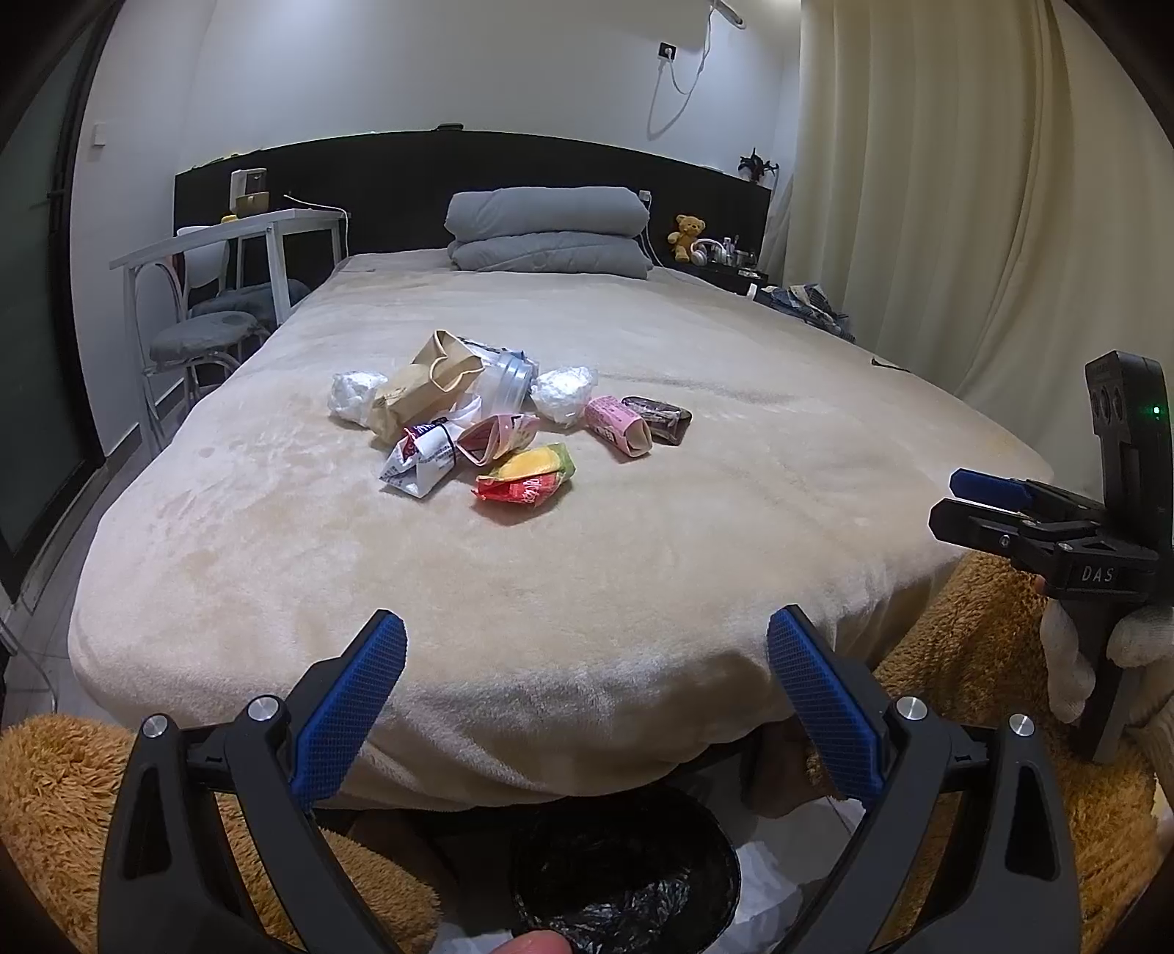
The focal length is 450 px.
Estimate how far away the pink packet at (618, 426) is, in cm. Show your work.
True size ≈ 6.9 cm
Endpoints: (588, 403), (650, 451)
Apparent size = sqrt((650 - 588)^2 + (451 - 403)^2) = 78 px
Depth = focal length * true size / apparent size = 450 * 6.9 / 78 = 39.8 cm
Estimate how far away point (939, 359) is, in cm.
120.3
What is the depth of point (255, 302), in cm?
117.7
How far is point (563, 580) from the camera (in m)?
0.253
